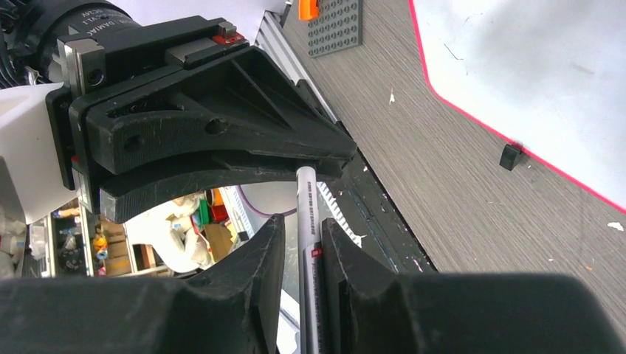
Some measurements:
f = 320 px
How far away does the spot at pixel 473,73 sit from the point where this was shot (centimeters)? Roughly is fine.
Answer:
roughly 28 centimeters
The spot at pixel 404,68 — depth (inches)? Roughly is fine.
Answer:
roughly 17 inches
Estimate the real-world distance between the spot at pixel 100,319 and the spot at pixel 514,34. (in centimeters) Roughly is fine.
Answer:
roughly 26 centimeters
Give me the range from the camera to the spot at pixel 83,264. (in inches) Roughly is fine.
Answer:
roughly 127 inches
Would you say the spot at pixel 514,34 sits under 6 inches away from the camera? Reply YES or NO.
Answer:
NO
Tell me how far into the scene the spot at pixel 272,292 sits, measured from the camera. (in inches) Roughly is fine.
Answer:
roughly 4 inches
